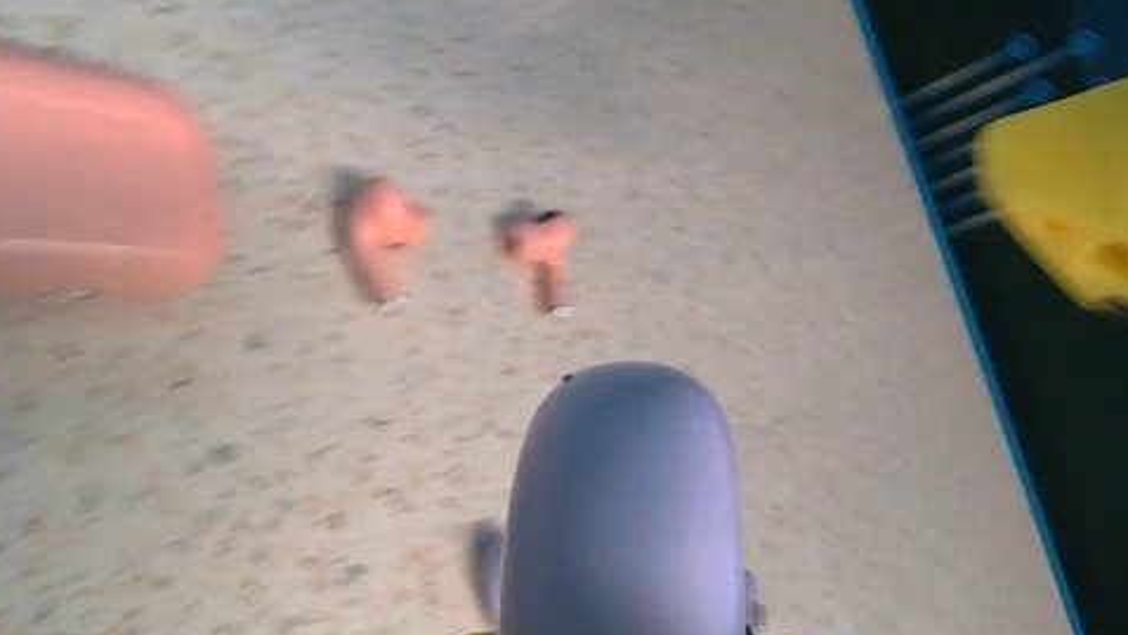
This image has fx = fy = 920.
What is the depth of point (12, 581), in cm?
14.8
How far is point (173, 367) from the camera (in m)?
0.181
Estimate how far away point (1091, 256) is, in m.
0.163
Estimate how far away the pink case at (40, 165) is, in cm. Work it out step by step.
Physical span ~ 4.3 cm
Edges: (40, 55), (40, 298)
Span in the image = 298 - 55 = 243 px
Distance from the camera = focal length * physical span / span in the image = 920 * 4.3 / 243 = 16.3 cm
